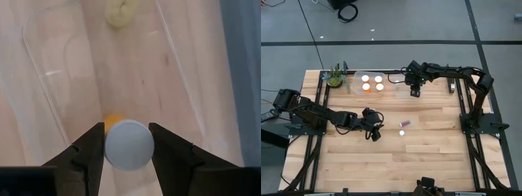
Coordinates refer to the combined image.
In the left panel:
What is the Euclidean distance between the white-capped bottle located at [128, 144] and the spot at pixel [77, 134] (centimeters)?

7.1 cm

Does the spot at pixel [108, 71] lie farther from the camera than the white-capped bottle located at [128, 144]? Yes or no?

yes

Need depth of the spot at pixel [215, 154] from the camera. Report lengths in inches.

7.0 in

